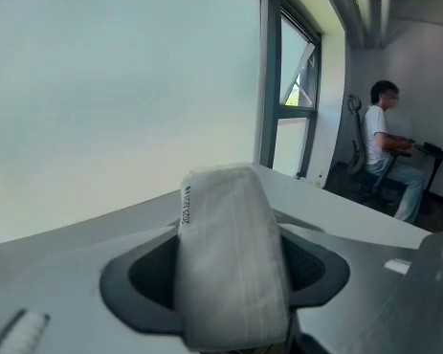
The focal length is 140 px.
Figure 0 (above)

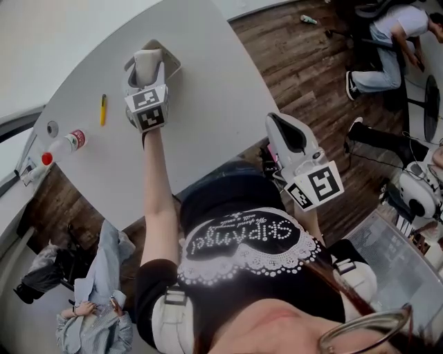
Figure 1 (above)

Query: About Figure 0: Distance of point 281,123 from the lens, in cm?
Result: 106.2 centimeters
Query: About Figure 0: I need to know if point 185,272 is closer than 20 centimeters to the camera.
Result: yes
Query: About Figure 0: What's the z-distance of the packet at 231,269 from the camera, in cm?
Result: 7.5 centimeters
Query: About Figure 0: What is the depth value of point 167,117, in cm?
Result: 53.5 centimeters
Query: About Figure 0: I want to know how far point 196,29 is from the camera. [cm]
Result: 42.5 centimeters
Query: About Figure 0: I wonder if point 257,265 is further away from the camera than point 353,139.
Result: no
